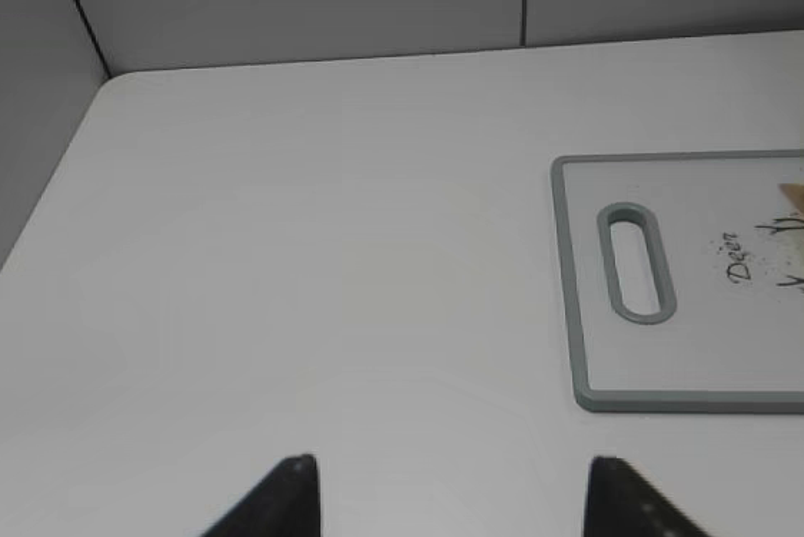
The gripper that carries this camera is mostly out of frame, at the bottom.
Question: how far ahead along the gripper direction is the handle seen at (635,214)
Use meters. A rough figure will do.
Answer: 0.39

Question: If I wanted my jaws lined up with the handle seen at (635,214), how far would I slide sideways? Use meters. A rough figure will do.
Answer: right by 0.13

